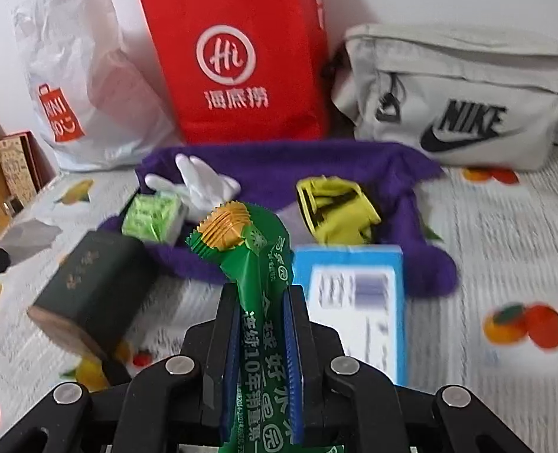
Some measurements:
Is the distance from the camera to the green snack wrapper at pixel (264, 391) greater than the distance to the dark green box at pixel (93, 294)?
No

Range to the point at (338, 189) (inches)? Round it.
16 in

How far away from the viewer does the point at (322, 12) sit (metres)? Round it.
0.46 m

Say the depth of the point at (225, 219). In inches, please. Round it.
5 in

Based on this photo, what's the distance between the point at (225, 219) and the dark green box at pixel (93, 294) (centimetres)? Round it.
23 cm

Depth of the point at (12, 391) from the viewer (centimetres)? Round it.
27 cm

